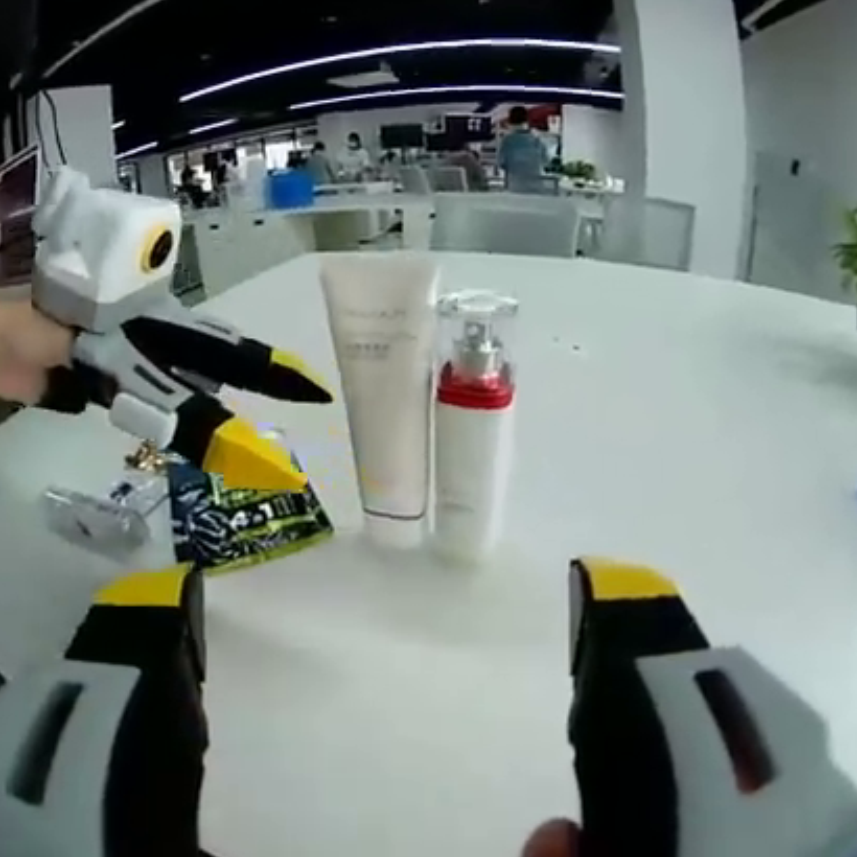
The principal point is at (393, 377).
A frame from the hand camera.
x, y, z in cm of the tube relative to the camera (x right, y down, z forward)? -> [-0.2, -3.7, 21.0]
how far is the smaller bottle from the camera along each axis (x right, y down, z forward)? give three numbers in cm. -> [4.4, 0.0, 21.0]
